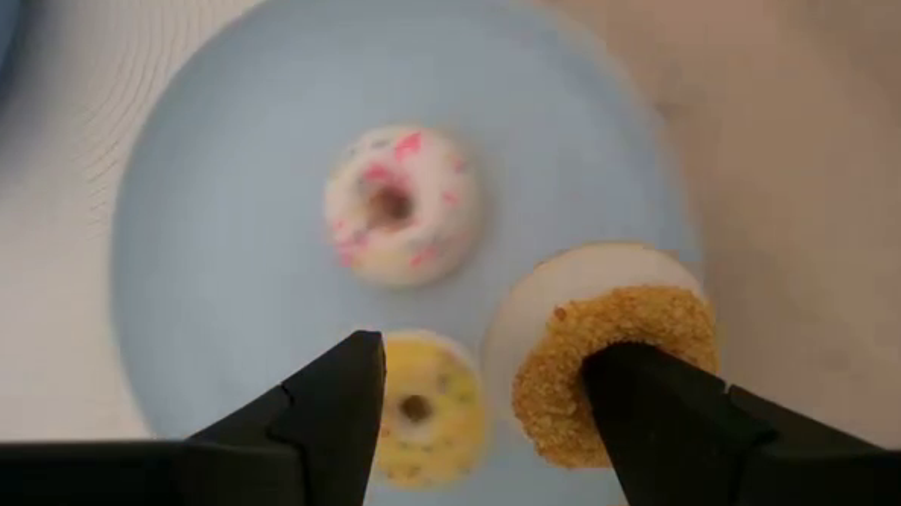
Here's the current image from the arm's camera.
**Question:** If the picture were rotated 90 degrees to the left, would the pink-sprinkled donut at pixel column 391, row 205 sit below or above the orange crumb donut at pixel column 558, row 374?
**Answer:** Below

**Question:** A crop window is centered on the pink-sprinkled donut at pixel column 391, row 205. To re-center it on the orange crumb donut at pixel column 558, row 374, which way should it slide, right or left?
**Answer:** Right

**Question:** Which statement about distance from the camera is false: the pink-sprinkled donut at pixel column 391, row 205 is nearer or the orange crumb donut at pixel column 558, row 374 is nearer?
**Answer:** The pink-sprinkled donut is nearer

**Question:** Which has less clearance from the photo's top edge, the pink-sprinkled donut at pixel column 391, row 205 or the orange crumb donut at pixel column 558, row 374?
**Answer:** The pink-sprinkled donut

